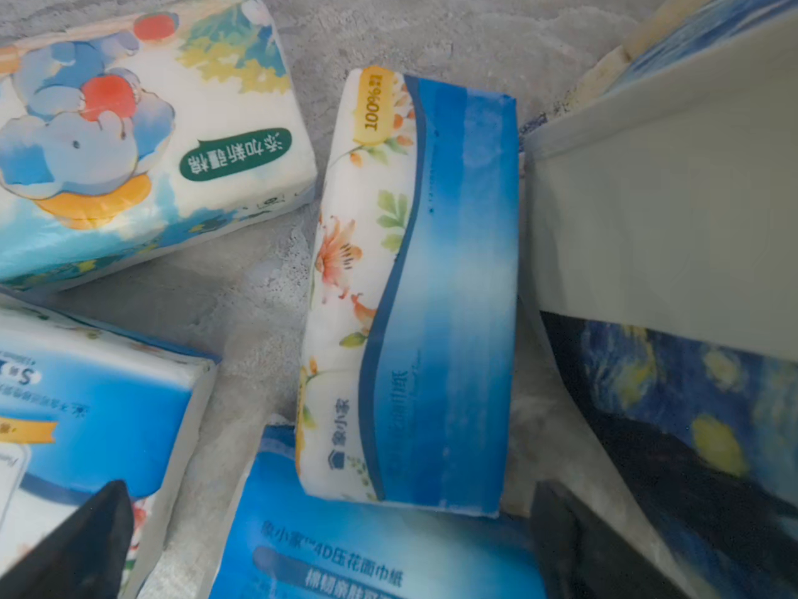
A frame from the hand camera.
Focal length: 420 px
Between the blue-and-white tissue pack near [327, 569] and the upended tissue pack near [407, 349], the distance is 7.9 centimetres.
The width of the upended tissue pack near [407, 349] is 7.1 centimetres.
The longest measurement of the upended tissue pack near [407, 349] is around 13.9 centimetres.
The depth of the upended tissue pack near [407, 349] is 13.9 centimetres.
